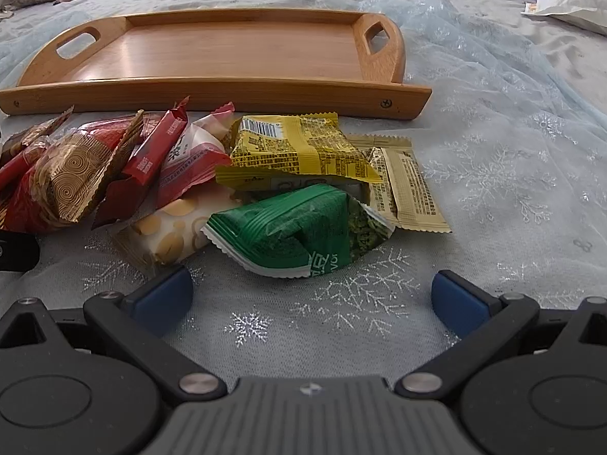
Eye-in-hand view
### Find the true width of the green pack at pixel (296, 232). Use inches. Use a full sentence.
From the image, the width of the green pack at pixel (296, 232) is estimated at 1.4 in.

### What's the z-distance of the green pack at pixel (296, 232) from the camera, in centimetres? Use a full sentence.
The distance from the camera to the green pack at pixel (296, 232) is 13.8 cm.

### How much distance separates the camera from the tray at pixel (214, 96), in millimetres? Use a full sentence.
Measured from the camera, the tray at pixel (214, 96) is 255 mm away.

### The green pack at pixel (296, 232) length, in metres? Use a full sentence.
The estimate for the length of the green pack at pixel (296, 232) is 0.058 m.

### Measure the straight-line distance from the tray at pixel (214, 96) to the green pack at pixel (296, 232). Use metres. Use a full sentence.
The estimated distance from the green pack at pixel (296, 232) to the tray at pixel (214, 96) is 0.154 m.

